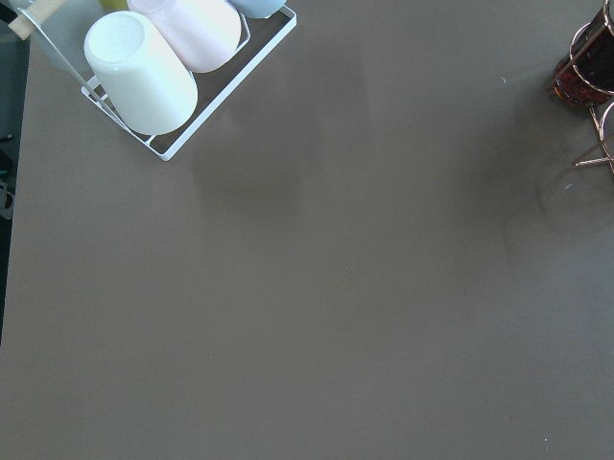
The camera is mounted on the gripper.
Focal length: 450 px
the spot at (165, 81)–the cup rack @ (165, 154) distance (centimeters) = 12.4
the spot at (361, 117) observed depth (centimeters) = 49.1
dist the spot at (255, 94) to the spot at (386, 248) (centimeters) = 22.6
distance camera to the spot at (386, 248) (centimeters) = 45.4
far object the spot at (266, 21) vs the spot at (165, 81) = spot at (266, 21)
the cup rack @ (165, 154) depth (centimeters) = 48.1
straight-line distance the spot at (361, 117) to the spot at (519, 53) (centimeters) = 19.6
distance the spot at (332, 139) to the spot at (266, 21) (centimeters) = 16.8
